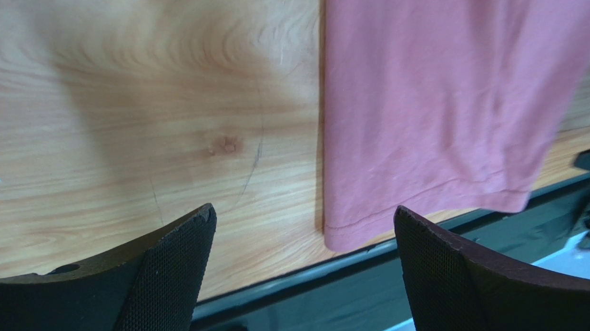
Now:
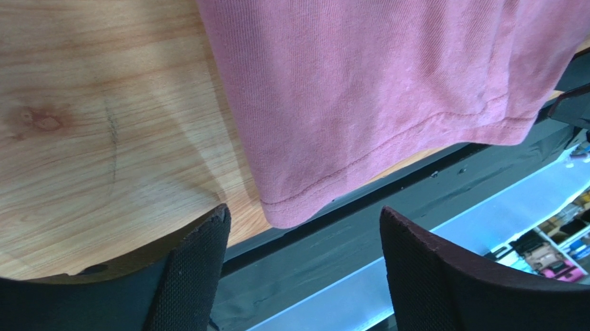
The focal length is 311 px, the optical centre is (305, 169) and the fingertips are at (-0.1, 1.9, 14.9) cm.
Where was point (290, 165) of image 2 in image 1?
[353, 199]
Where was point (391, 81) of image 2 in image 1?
[422, 150]
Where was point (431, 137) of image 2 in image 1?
[449, 198]
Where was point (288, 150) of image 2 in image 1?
[354, 187]
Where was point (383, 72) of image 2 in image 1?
[417, 143]
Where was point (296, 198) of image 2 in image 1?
[353, 226]
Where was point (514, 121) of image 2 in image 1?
[512, 193]
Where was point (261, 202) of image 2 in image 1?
[325, 229]
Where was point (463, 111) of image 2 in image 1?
[472, 177]
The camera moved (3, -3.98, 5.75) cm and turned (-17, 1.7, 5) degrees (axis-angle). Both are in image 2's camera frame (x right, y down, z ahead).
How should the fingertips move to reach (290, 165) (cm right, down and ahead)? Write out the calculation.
Match in image 1: (353, 199)
Lens distortion: small
Without the rotation = (353, 199) rotated by (17, -1.7, -5) degrees = (343, 102)
Parallax in y = 102 − 165 = -63 px
Pixels from centre = 102 − 169 = -67 px
Depth = (focal length × move down − pixels from centre × move ahead) / parallax = (311 × (-3.98) − (-67) × 5.75) / (-63) = (-1237.78 − (-385.25)) / (-63) = -852.53 / (-63) = 13.5 cm
Right of the camera = (x − centre x) × depth / focal length = (290 − 305) × 13.5 / 311 = -0.7 cm
Down from the camera = (y − centre y) × depth / focal length = (165 − 169) × 13.5 / 311 = -0.2 cm
From the fingertips = (right, down, depth) − fingertips = (-0.7, -0.2, 13.5) − (-0.1, 1.9, 14.9) = (-0.6, -2.1, -1.4) cm
Between the fingers? no
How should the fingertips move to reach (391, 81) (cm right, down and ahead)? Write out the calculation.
Match in image 1: (422, 150)
Lens distortion: small
Without the rotation = (422, 150) rotated by (17, -1.7, -5) degrees = (413, 43)
Parallax in y = 43 − 81 = -38 px
Pixels from centre = 43 − 169 = -126 px
Depth = (focal length × move down − pixels from centre × move ahead) / parallax = (311 × (-3.98) − (-126) × 5.75) / (-38) = (-1237.78 − (-724.5)) / (-38) = -513.28 / (-38) = 13.5 cm
Right of the camera = (x − centre x) × depth / focal length = (391 − 305) × 13.5 / 311 = 3.7 cm
Down from the camera = (y − centre y) × depth / focal length = (81 − 169) × 13.5 / 311 = -3.8 cm
From the fingertips = (right, down, depth) − fingertips = (3.7, -3.8, 13.5) − (-0.1, 1.9, 14.9) = (3.8, -5.7, -1.4) cm
Between the fingers? no
